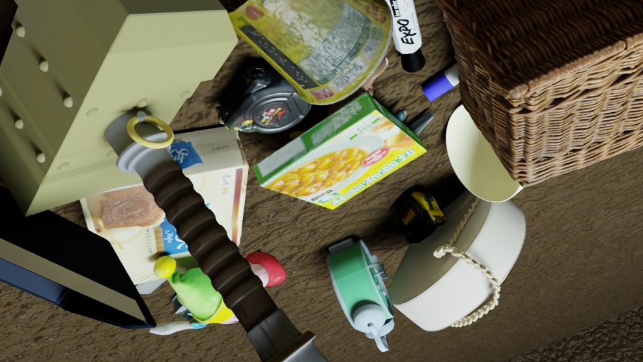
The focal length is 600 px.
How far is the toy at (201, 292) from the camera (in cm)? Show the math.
Edges: (156, 275), (284, 269)
Physical size ~ 14.3 cm
Size in the image = sqrt((284 - 156)**2 + (275 - 269)**2) = 128 px
Depth = focal length * physical size / size in the image = 600 * 14.3 / 128 = 67.0 cm
